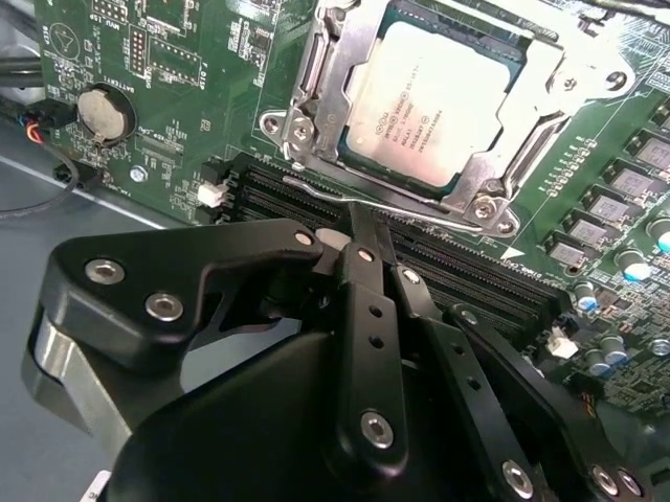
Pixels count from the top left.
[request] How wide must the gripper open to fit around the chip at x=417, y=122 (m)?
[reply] 0.048
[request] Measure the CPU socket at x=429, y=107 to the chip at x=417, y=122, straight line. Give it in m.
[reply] 0.006
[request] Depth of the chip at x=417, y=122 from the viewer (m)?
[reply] 0.133
